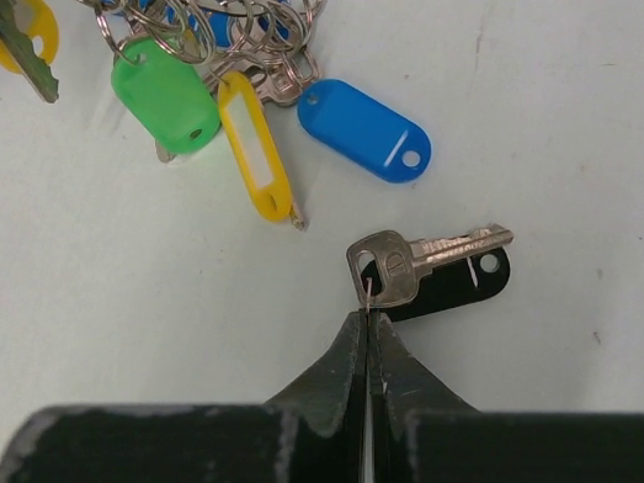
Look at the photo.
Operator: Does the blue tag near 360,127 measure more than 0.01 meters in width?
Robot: yep
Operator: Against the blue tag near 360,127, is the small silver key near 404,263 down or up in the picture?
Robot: down
